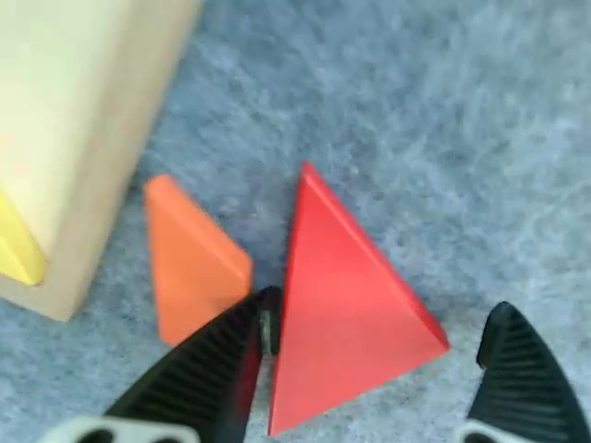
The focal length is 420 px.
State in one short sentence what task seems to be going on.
A gripper seems to be picking up or placing a flat, coloured puzzle piece.
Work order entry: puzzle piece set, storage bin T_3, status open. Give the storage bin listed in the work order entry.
T_3
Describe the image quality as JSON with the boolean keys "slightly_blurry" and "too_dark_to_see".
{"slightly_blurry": true, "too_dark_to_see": false}
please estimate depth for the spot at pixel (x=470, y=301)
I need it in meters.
0.119 m
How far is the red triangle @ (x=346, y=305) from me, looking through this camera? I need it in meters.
0.110 m
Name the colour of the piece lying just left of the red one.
orange
